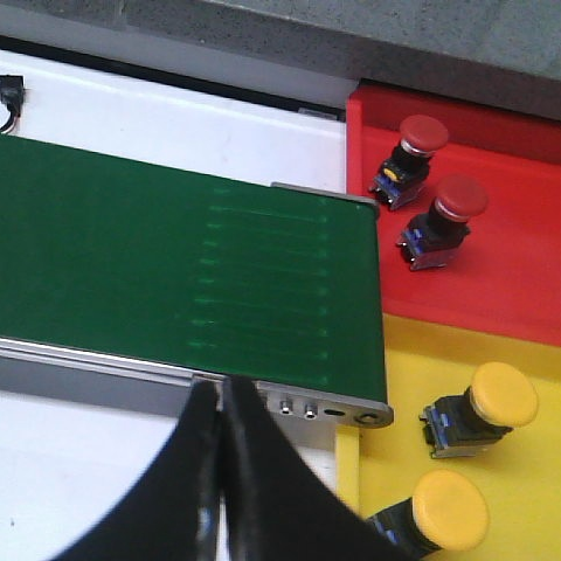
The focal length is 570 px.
Moving straight at a fixed speed, which of the yellow button at pixel (450, 511) or the red button at pixel (422, 131) would take the camera more seconds to touch?
Options: the red button | the yellow button
the red button
Would the NumPy slice img[:, :img.shape[1] // 2] include the yellow button at pixel (450, 511)?
Options: no | yes
no
Suppose the red button at pixel (422, 131) and the yellow button at pixel (450, 511) were shifted, keeping their distances from the camera, so it looked straight through both. Which would be in front, the yellow button at pixel (450, 511) or the red button at pixel (422, 131)?
Options: the red button | the yellow button
the yellow button
